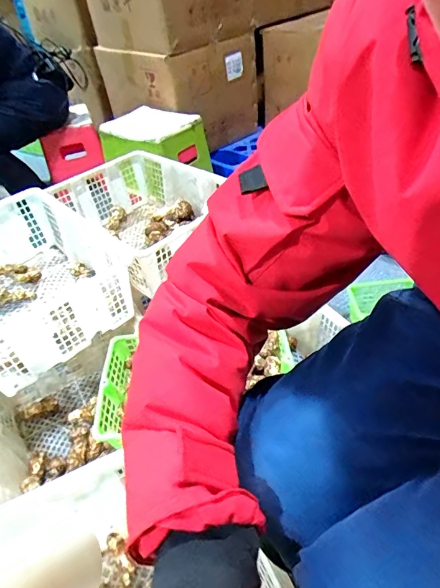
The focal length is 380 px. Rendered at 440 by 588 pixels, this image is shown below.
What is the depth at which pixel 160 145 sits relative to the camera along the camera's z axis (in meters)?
1.170

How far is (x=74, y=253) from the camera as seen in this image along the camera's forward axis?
102.6cm

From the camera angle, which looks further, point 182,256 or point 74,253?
point 74,253

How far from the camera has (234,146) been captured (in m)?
1.494

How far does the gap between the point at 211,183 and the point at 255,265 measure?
29.30 inches

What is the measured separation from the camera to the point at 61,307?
680 mm

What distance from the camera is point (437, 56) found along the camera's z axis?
0.154 meters

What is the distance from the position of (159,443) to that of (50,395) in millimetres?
718

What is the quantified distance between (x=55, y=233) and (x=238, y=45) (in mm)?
968

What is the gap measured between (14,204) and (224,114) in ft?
2.815

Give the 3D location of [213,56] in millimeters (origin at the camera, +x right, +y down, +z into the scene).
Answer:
(-22, -836, 1335)

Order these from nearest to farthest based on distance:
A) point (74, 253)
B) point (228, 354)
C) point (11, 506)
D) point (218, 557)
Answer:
1. point (218, 557)
2. point (228, 354)
3. point (11, 506)
4. point (74, 253)

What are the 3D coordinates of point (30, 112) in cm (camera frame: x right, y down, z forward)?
(-67.3, -64.3, 134.2)

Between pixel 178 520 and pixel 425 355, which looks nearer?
pixel 178 520

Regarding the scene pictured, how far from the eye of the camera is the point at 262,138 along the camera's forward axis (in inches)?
11.62

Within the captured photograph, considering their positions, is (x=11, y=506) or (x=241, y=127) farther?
(x=241, y=127)

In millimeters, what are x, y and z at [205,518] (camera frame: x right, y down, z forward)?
(-9, 137, 232)

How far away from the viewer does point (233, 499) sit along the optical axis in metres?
0.245

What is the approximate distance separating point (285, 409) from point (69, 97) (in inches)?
63.05

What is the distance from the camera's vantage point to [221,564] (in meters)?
0.228

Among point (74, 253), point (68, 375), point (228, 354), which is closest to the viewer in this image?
point (228, 354)

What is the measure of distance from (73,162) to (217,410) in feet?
5.165

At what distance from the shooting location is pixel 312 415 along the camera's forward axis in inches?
11.60
